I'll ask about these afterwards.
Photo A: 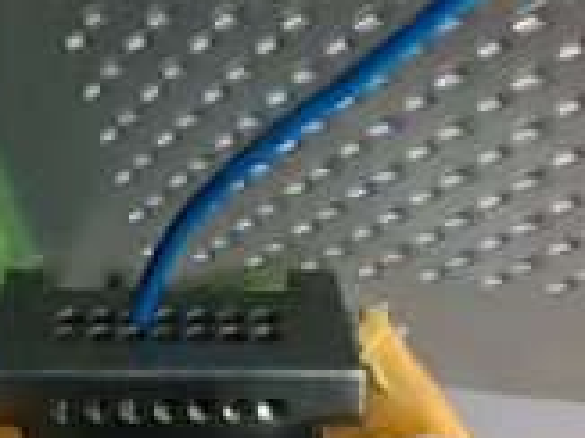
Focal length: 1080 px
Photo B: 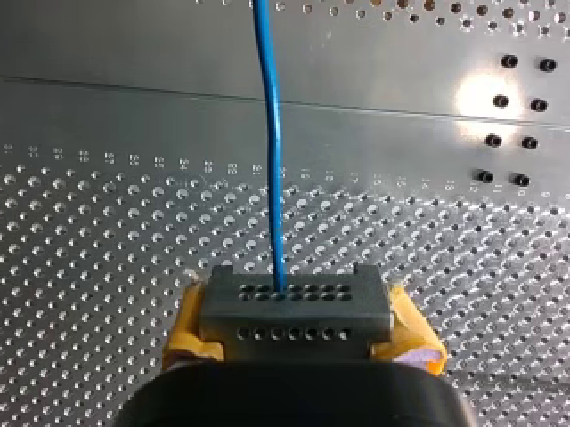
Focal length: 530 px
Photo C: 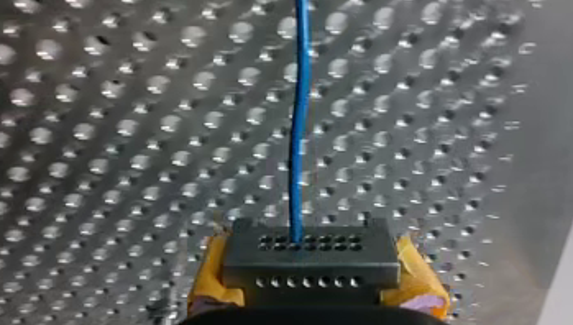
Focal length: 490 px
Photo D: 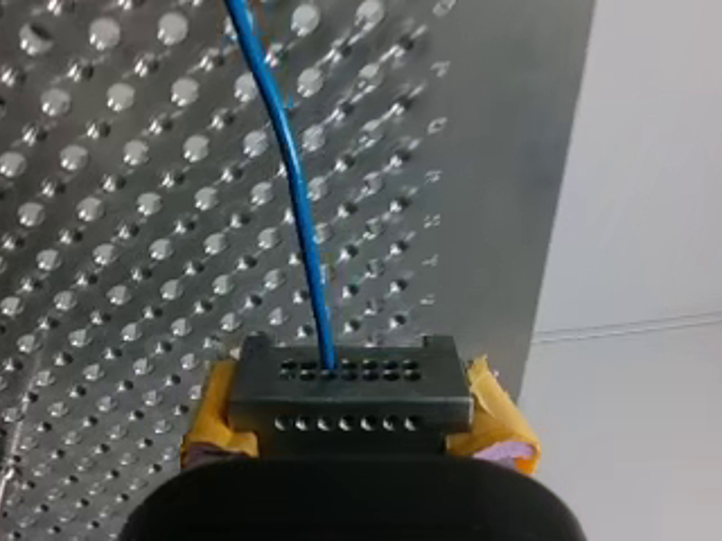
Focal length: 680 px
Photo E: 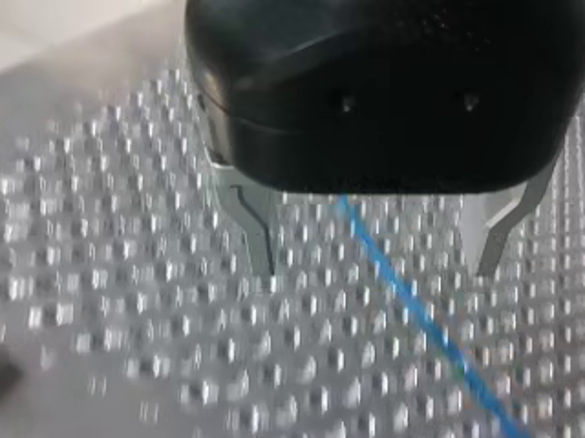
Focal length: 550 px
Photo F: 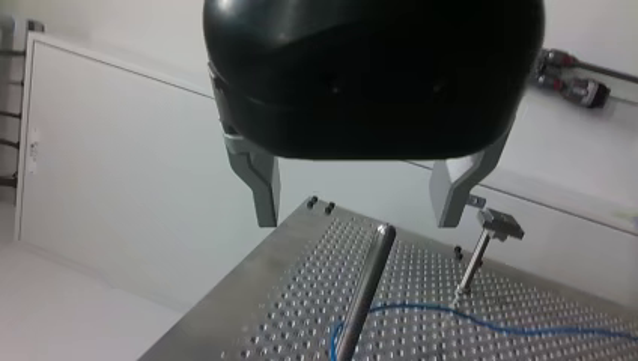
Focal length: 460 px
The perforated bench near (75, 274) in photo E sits twenty-two centimetres from the camera.
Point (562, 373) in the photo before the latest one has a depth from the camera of twenty-five centimetres.
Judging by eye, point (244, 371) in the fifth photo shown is twenty-one centimetres from the camera.
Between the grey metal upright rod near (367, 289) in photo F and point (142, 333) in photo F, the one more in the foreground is the grey metal upright rod near (367, 289) in photo F.
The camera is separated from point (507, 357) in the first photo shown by forty centimetres.
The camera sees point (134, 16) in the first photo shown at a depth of thirty-one centimetres.
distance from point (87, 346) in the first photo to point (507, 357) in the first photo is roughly thirty centimetres
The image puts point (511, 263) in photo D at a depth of twenty-eight centimetres.
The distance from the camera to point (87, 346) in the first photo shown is twelve centimetres.
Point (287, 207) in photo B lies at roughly forty-five centimetres from the camera.
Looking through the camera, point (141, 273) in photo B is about forty-six centimetres away.
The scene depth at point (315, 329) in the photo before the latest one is twenty-three centimetres.
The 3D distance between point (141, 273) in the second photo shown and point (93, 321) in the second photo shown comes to seven centimetres.
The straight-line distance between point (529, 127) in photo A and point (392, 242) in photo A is seven centimetres.
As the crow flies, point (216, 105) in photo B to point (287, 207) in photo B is ten centimetres.
